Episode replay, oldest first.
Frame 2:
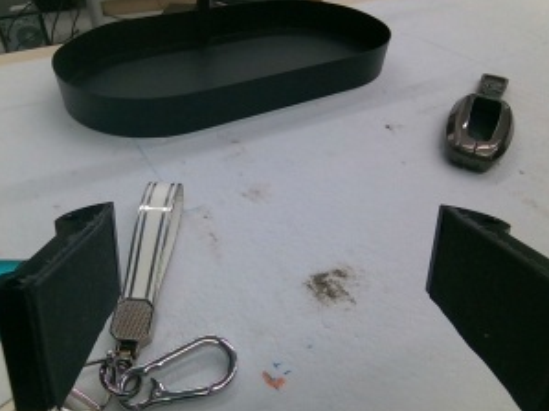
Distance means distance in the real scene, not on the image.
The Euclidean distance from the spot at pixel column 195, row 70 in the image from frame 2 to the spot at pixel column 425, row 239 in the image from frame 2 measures 24.1 centimeters.
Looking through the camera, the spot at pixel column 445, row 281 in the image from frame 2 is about 9.8 centimeters away.
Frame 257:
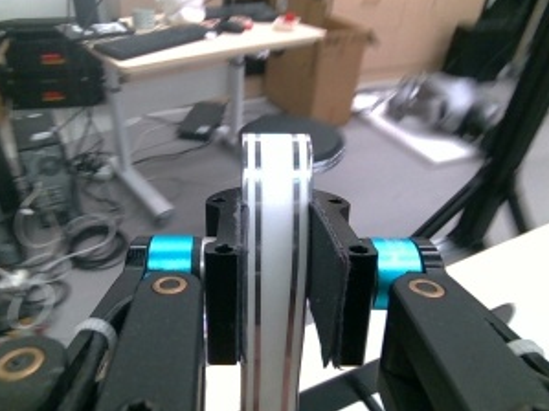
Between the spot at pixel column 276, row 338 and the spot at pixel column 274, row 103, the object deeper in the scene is the spot at pixel column 274, row 103.
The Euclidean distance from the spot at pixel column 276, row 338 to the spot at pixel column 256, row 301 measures 1.2 centimeters.
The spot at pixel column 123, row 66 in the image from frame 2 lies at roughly 34.5 centimeters from the camera.
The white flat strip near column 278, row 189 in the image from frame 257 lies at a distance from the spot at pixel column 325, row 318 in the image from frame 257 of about 3.1 centimeters.
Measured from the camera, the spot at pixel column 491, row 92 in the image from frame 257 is 293.0 centimeters away.
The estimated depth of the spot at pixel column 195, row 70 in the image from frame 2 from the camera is 34.9 centimeters.
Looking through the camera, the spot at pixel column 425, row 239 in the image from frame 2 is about 21.9 centimeters away.
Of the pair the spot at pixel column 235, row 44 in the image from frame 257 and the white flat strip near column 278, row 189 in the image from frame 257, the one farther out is the spot at pixel column 235, row 44 in the image from frame 257.
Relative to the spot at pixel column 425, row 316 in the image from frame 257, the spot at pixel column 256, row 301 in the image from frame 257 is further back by 3.1 centimeters.
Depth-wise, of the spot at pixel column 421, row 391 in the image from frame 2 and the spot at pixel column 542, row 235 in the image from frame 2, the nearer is the spot at pixel column 421, row 391 in the image from frame 2.
